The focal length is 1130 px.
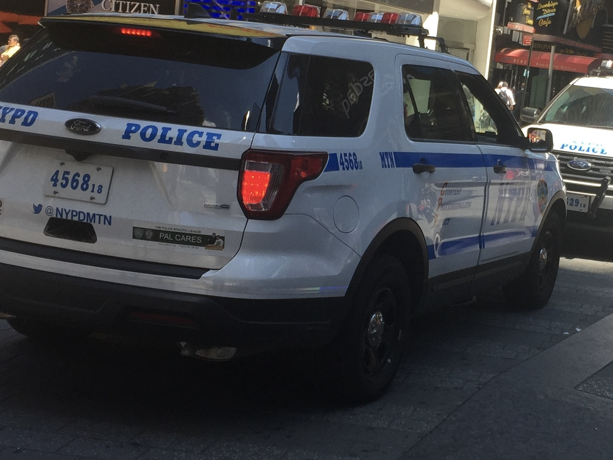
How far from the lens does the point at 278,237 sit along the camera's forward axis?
479 cm

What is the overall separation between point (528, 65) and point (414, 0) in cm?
377

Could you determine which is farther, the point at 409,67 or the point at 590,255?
the point at 590,255

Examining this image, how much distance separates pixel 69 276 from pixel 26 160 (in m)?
0.59

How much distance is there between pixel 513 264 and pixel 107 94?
3498 mm

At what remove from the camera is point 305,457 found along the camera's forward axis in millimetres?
4848

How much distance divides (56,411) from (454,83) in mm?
2980

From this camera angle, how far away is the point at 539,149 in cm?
770

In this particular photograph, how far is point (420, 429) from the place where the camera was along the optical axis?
531 centimetres

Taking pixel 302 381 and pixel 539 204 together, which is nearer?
pixel 302 381

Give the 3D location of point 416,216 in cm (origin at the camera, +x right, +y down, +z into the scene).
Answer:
(57, -7, 580)

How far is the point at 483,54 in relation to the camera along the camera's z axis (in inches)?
1515

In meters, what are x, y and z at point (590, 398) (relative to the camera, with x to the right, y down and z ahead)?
(1.50, 0.89, 5.94)

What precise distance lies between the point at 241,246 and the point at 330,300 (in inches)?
22.3

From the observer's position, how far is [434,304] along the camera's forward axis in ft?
20.7

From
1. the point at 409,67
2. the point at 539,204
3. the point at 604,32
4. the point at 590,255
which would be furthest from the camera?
the point at 604,32

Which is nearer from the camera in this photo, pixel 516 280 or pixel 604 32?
pixel 516 280

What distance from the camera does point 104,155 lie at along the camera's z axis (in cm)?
488

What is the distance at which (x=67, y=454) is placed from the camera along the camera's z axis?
4.69 m

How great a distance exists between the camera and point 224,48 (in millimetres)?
4935

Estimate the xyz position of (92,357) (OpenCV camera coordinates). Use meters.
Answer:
(-1.17, 0.69, 6.23)

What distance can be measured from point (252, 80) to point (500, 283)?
3.09 meters

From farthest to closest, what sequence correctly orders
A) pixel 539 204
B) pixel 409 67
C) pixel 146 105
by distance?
pixel 539 204, pixel 409 67, pixel 146 105
